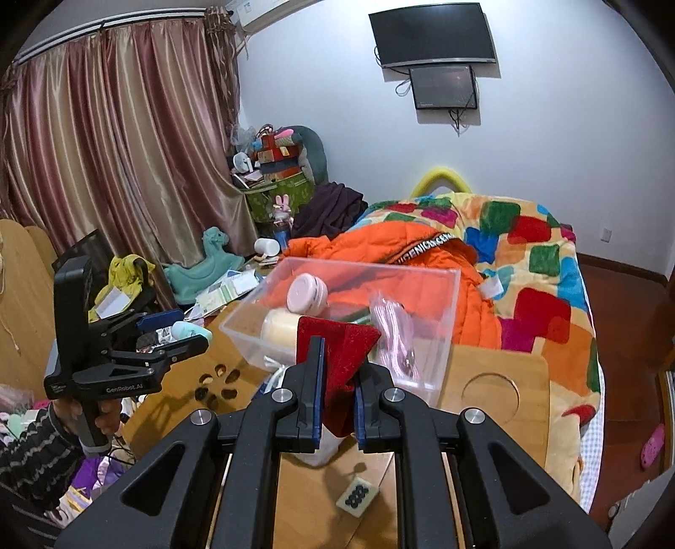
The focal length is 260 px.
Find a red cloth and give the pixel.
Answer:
(337, 350)

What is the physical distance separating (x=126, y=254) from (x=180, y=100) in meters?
1.178

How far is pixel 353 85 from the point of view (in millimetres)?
1419

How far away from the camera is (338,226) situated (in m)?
1.074

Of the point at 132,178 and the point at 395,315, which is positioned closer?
the point at 395,315

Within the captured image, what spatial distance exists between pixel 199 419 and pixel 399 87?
183.8 centimetres

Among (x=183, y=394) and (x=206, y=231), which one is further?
(x=206, y=231)

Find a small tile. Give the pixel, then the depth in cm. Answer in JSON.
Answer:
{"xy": [357, 494], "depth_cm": 16.4}

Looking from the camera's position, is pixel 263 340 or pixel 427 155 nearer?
pixel 263 340

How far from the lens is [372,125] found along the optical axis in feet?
5.085

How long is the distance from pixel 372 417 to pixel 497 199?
997 mm

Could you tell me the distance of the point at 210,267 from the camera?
5.852 feet

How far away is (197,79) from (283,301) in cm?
212.5

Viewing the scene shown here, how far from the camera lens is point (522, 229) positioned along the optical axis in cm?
63.9

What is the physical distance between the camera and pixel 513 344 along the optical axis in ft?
1.401

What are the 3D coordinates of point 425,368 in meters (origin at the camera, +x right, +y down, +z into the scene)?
(0.105, 0.099, 0.269)

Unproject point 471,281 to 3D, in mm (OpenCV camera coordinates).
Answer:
(254, 2, 429)

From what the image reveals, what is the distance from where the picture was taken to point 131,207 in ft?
4.218

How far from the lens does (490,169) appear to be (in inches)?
52.27
